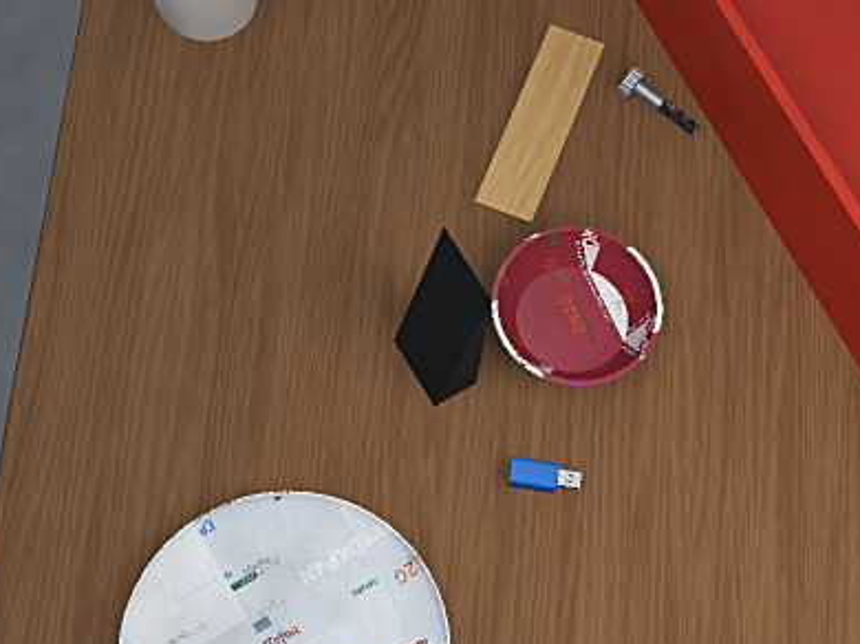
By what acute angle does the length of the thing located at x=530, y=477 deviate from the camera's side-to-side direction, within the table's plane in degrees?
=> 9
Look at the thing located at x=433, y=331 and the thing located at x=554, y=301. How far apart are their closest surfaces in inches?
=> 0.7
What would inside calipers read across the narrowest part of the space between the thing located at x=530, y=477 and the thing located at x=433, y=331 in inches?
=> 1.8
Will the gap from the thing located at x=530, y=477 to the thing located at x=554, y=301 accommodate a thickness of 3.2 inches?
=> No.
